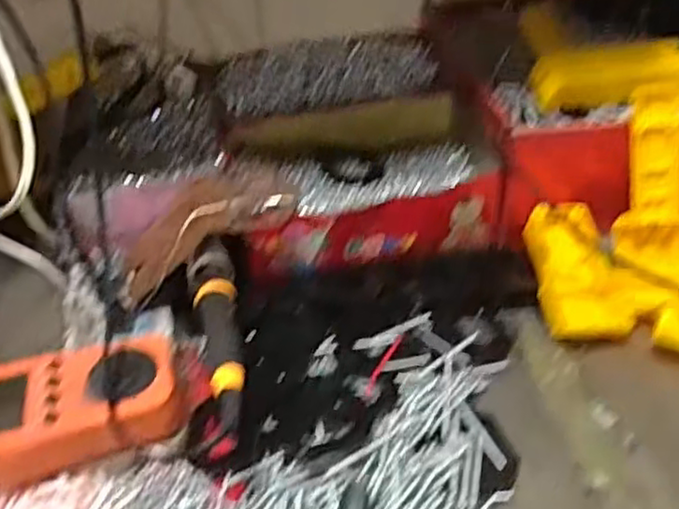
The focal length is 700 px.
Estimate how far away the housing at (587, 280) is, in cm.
52.6
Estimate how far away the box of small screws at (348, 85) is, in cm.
66.7
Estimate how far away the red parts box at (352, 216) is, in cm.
57.4
